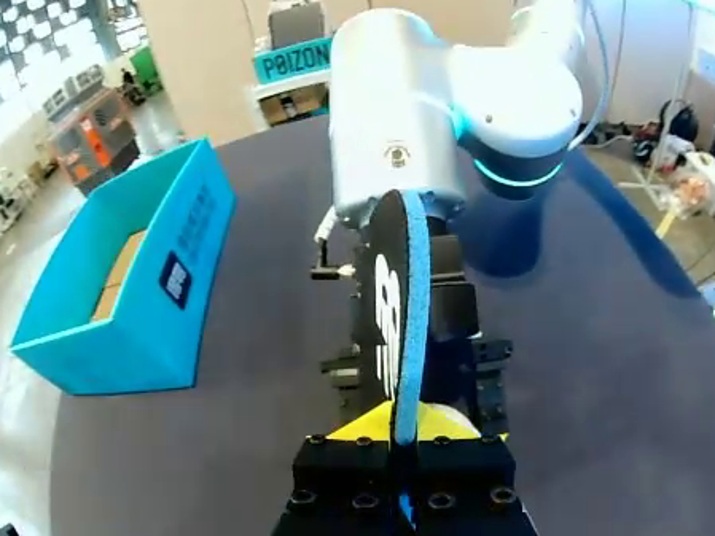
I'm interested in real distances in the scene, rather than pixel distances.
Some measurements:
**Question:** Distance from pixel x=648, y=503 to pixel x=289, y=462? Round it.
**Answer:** approximately 34 centimetres

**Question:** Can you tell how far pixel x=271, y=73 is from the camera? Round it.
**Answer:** approximately 134 centimetres

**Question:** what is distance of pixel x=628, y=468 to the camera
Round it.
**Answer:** approximately 19 centimetres

